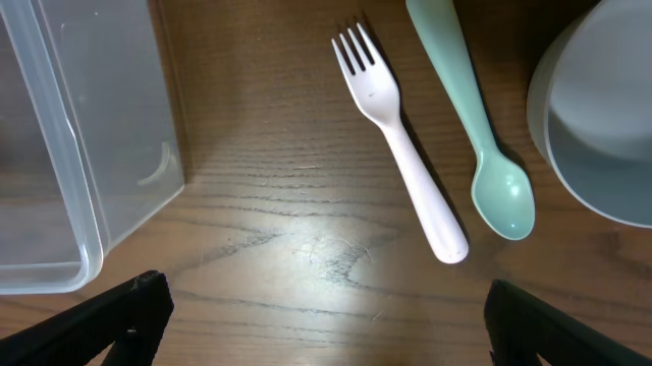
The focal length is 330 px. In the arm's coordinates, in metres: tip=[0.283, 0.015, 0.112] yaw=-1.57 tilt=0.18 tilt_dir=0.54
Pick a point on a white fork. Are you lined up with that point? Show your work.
White fork: pixel (401, 153)
Going straight down, the gripper lands at: (341, 182)
Gap right in the picture ≈ 0.036 m
Gap up in the picture ≈ 0.022 m
Picture right, in the arm's axes = (cos(yaw), sin(yaw)) = (cos(-1.57), sin(-1.57)) = (0.001, -1.000)
Picture up, in the arm's axes = (-sin(yaw), cos(yaw)) = (1.000, 0.001)
Move = gap right · picture right + gap up · picture up = 0.036 · (0.001, -1.000) + 0.022 · (1.000, 0.001) = (0.022, -0.036) m
New position = tip + move = (0.283, 0.015) + (0.022, -0.036) = (0.305, -0.021) m
Distance to move = √(0.022² + (-0.036)²) = 0.042 m
Lined up (within 0.02 m)? 0.042 ≥ 0.02, so no
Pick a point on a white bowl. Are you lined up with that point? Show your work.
White bowl: pixel (601, 121)
Going straight down, the gripper lands at: (341, 182)
Gap right in the picture ≈ 0.146 m
Gap up in the picture ≈ 0.043 m
Picture right, in the arm's axes = (cos(yaw), sin(yaw)) = (cos(-1.57), sin(-1.57)) = (0.001, -1.000)
Picture up, in the arm's axes = (-sin(yaw), cos(yaw)) = (1.000, 0.001)
Move = gap right · picture right + gap up · picture up = 0.146 · (0.001, -1.000) + 0.043 · (1.000, 0.001) = (0.043, -0.146) m
New position = tip + move = (0.283, 0.015) + (0.043, -0.146) = (0.326, -0.131) m
Distance to move = √(0.043² + (-0.146)²) = 0.152 m
Lined up (within 0.02 m)? 0.152 ≥ 0.02, so no
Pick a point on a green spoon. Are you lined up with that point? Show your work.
Green spoon: pixel (479, 121)
Going straight down, the gripper lands at: (341, 182)
Gap right in the picture ≈ 0.078 m
Gap up in the picture ≈ 0.042 m
Picture right, in the arm's axes = (cos(yaw), sin(yaw)) = (cos(-1.57), sin(-1.57)) = (0.001, -1.000)
Picture up, in the arm's axes = (-sin(yaw), cos(yaw)) = (1.000, 0.001)
Move = gap right · picture right + gap up · picture up = 0.078 · (0.001, -1.000) + 0.042 · (1.000, 0.001) = (0.042, -0.078) m
New position = tip + move = (0.283, 0.015) + (0.042, -0.078) = (0.325, -0.063) m
Distance to move = √(0.042² + (-0.078)²) = 0.089 m
Lined up (within 0.02 m)? 0.089 ≥ 0.02, so no
